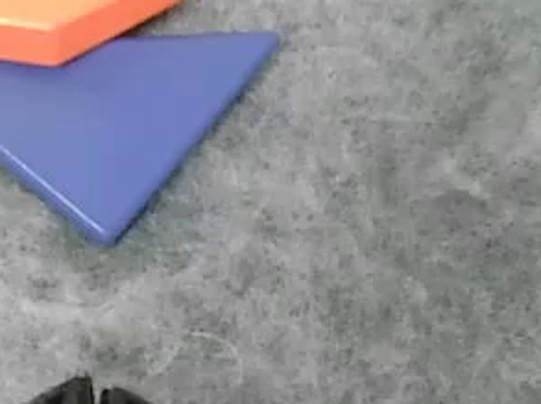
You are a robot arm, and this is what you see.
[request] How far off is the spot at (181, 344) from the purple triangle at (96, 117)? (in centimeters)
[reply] 4.0 centimeters or so.
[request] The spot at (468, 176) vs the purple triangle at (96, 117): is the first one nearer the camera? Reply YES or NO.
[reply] NO
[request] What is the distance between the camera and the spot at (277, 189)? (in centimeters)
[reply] Roughly 14.3 centimeters from the viewpoint.
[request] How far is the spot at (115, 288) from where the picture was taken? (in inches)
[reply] The depth is 5.3 inches.
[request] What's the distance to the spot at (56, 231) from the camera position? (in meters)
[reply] Depth: 0.135 meters.
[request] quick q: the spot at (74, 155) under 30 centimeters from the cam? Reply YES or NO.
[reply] YES
